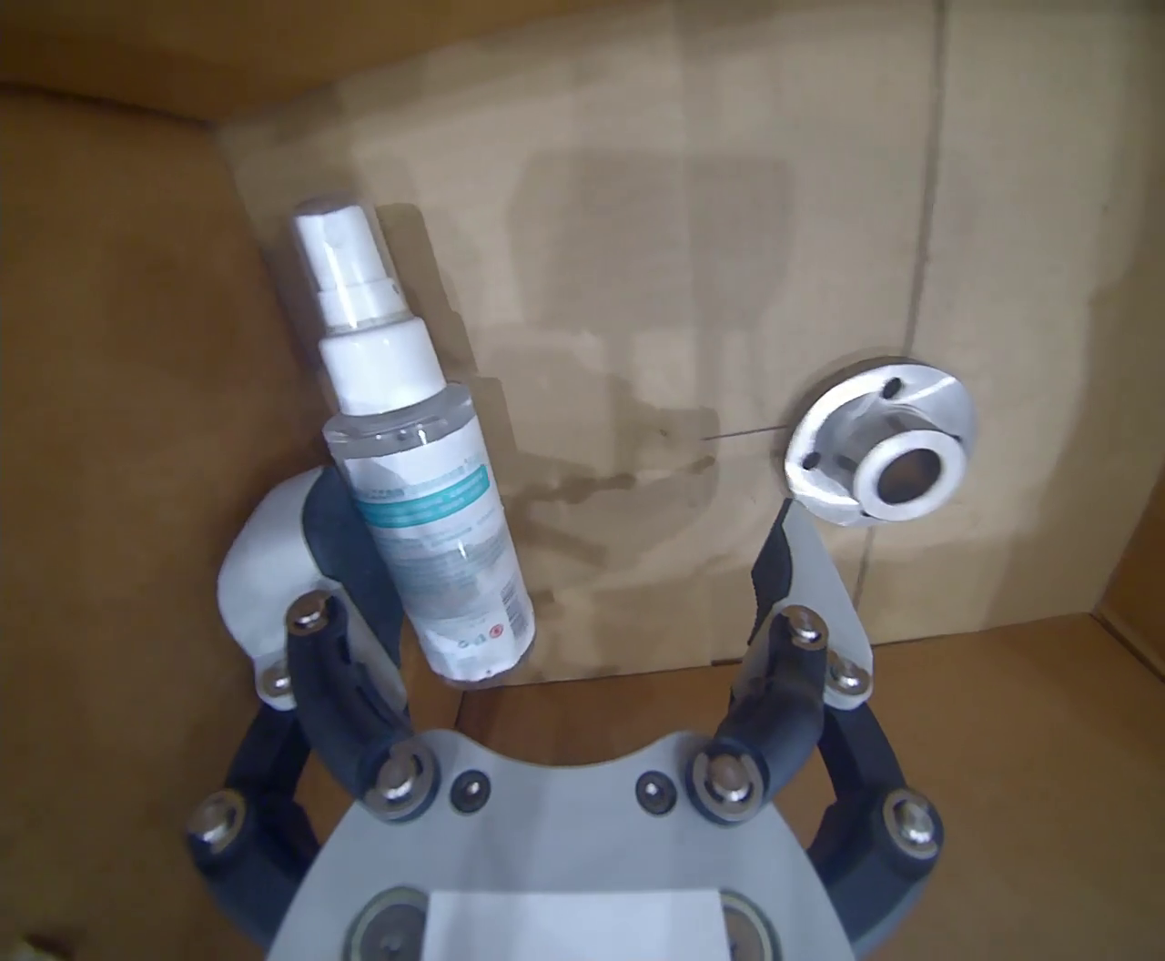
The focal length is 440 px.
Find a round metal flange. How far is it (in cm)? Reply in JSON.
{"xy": [879, 449], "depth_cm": 11.7}
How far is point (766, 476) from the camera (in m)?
0.15
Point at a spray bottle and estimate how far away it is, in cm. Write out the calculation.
Position in the image: (406, 441)
Edges: (339, 468), (473, 406)
Apparent span = √((473 − 339)² + (468 − 406)²) = 148 px
Physical span ≈ 3.6 cm
Distance from the camera = focal length × physical span ÷ apparent span = 440 × 3.6 ÷ 148 = 10.7 cm
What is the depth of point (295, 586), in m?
0.09
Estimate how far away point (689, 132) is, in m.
0.10
